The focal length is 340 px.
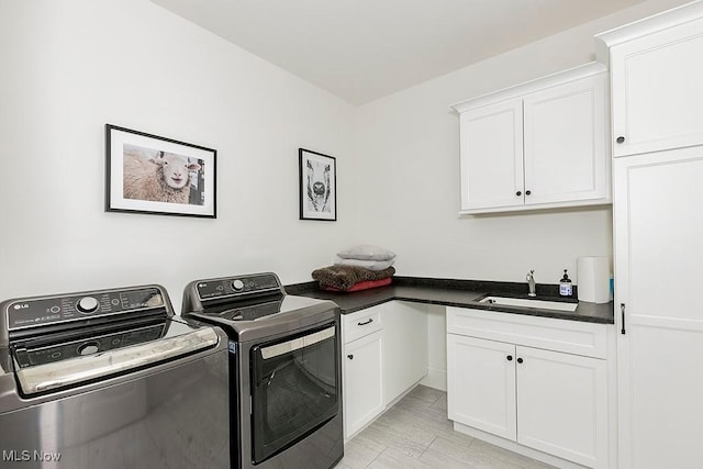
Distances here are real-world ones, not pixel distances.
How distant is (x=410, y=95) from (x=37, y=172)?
2.62m

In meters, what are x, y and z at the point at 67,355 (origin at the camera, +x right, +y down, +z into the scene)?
(-0.92, 0.39, 1.10)

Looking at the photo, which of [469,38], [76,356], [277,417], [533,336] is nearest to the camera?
[76,356]

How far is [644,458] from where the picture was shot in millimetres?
1610

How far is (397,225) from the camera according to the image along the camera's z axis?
310cm

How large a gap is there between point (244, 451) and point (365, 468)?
798 millimetres

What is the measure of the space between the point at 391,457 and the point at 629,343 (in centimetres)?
140

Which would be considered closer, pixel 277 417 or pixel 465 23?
pixel 277 417

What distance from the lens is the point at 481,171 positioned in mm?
2348

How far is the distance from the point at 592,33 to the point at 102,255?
3123mm

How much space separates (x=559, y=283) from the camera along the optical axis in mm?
2227

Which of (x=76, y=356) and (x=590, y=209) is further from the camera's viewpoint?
(x=590, y=209)

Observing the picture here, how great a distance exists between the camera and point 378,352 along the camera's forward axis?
231 cm

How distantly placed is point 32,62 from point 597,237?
3.11m

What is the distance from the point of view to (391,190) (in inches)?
124

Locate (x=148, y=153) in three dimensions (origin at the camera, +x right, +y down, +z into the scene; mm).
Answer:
(-1094, -439, 1831)

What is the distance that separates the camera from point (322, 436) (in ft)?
5.86

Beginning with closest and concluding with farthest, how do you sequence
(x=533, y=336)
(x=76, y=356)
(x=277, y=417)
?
(x=76, y=356)
(x=277, y=417)
(x=533, y=336)

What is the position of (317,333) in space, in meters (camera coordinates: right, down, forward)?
(-0.17, 0.51, 1.76)

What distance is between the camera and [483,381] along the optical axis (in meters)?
2.08

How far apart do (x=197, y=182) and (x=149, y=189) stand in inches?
10.7

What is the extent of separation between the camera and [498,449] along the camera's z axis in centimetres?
204

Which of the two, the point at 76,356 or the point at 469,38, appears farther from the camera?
the point at 469,38
